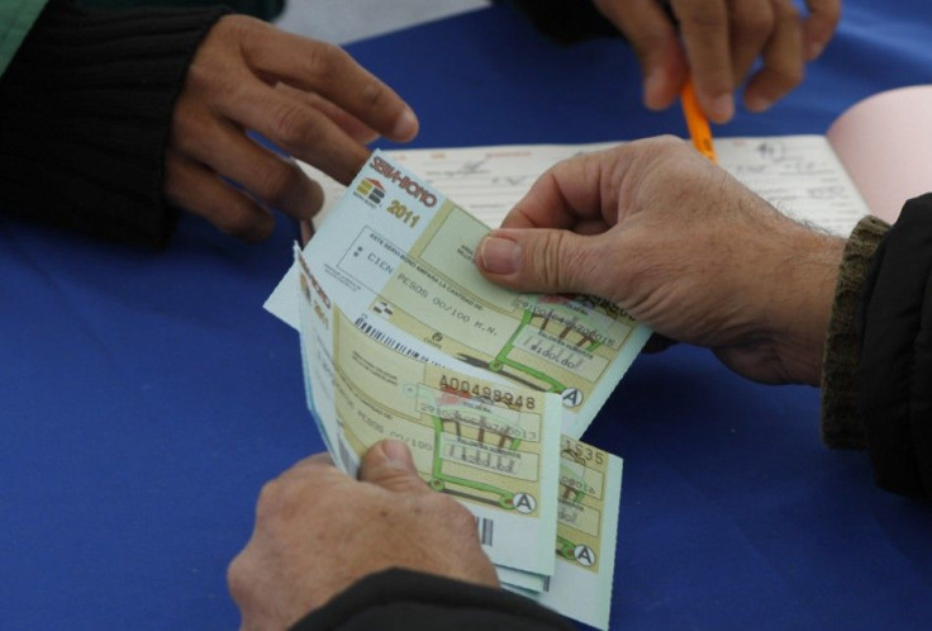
the white paper slip at pixel <460, 307> measured length: 13.2 cm
estimated width of the orange pen: 1.1 cm
depth at the white paper slip at pixel <460, 307>: 72.6 cm
